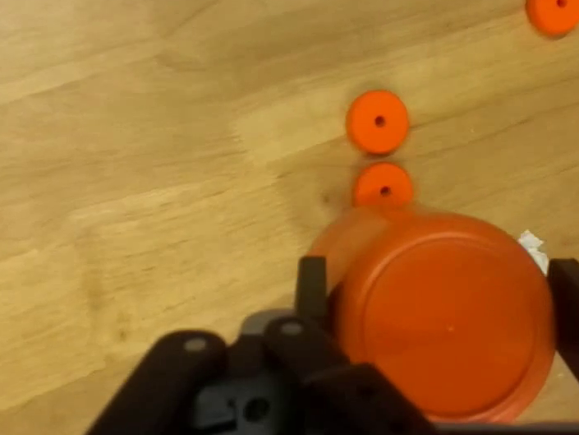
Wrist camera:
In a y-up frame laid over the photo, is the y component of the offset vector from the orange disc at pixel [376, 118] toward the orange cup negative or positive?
negative
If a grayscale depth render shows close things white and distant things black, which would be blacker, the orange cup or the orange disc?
the orange disc
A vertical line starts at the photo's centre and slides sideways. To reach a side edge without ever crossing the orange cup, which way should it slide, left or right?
left
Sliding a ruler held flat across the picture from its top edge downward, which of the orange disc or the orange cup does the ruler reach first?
the orange disc
